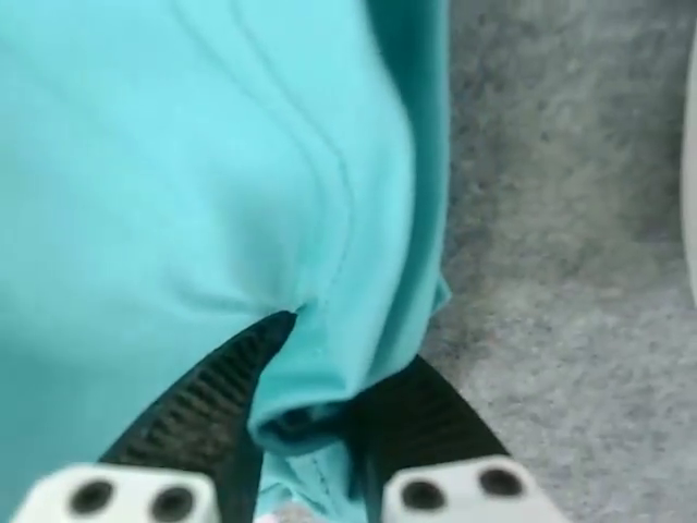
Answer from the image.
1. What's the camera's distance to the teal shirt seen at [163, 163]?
The depth is 9.6 centimetres.
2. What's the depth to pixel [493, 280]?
That's 10.9 centimetres.
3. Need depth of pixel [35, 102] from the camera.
Around 9.1 centimetres.
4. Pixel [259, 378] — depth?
It's 10.2 centimetres away.
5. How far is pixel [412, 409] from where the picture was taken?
Depth: 9.5 centimetres.
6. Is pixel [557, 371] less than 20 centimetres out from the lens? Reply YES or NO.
YES
